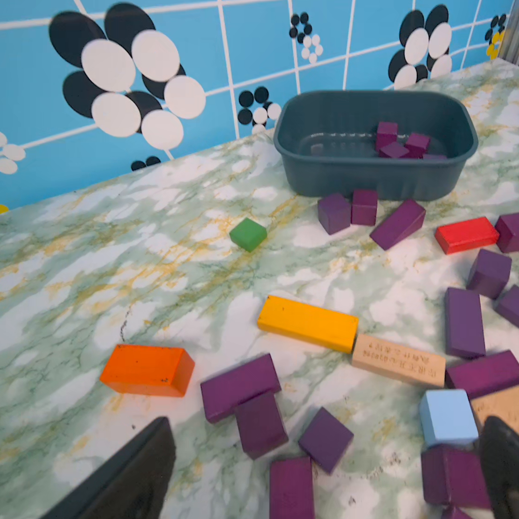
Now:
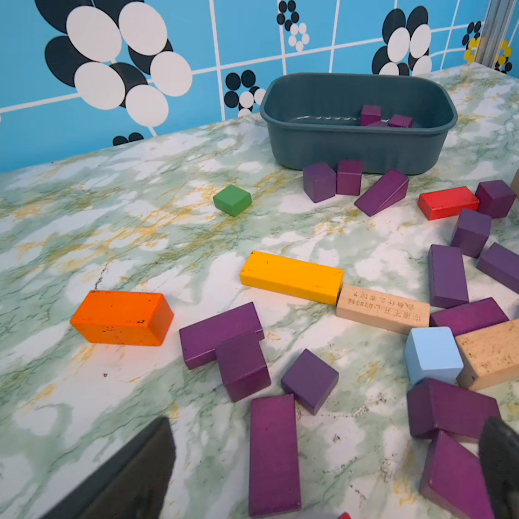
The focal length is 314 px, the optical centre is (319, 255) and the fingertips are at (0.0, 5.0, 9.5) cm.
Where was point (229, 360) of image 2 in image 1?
[247, 423]
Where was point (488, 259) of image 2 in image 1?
[507, 304]
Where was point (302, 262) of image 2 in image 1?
[318, 308]
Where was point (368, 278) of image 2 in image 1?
[383, 322]
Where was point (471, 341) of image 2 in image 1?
[487, 407]
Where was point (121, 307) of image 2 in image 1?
[146, 363]
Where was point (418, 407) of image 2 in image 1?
[432, 475]
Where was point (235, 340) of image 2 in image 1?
[253, 399]
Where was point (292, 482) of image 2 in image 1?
out of view
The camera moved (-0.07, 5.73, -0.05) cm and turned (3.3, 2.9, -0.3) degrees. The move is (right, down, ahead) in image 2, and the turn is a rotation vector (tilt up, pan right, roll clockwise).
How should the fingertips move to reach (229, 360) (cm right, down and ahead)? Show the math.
Same point in image 1: (247, 423)
Lens distortion: small
Without the rotation = (247, 423) rotated by (-3.3, -2.9, 0.3) degrees = (226, 449)
Disparity in y = 449 - 360 = 89 px
Pixels from centre = 449 - 255 = 194 px
Depth = (focal length * move down - pixels from centre * move ahead) / disparity = (314 * 5.73 - 194 * (-0.05)) / 89 = (1799.22 - (-9.7)) / 89 = 1808.92 / 89 = 20.3 cm
Right of the camera ~ -5.8 cm
Down from the camera ~ 6.4 cm
From the fingertips = (right, down, depth) - fingertips = (-5.8, 6.4, 20.3) - (0.0, 5.0, 9.5) = (-5.8, 1.4, 10.8) cm
Between the fingers? no
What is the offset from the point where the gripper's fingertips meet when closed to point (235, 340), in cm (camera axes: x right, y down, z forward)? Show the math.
Same point in image 1: (253, 399)
Lens distortion: small
Without the rotation = (253, 399) rotated by (-3.3, -2.9, 0.3) degrees = (233, 423)
Disparity in y = 423 - 340 = 83 px
Pixels from centre = 423 - 255 = 168 px
Depth = (focal length * move down - pixels from centre * move ahead) / disparity = (314 * 5.73 - 168 * (-0.05)) / 83 = (1799.22 - (-8.4)) / 83 = 1807.62 / 83 = 21.8 cm
Right of the camera ~ -5.8 cm
Down from the camera ~ 5.5 cm
From the fingertips = (right, down, depth) - fingertips = (-5.8, 5.5, 21.8) - (0.0, 5.0, 9.5) = (-5.8, 0.5, 12.3) cm
Between the fingers? no
